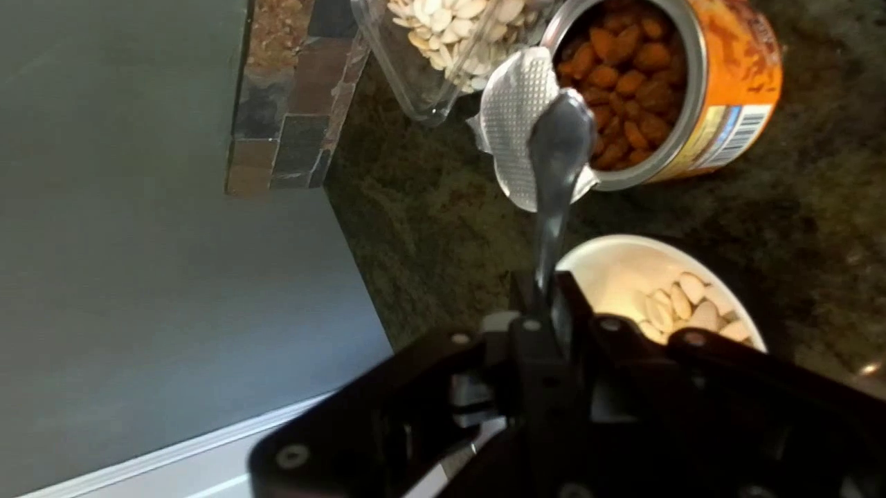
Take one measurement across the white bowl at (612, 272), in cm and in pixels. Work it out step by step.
Actual size ≈ 8.4 cm
Edges: (572, 249), (766, 343)
Size in the image = √((766 - 572)² + (343 - 249)²) = 216 px
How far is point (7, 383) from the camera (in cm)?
77.4
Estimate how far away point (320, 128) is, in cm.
55.5
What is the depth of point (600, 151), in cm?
23.1
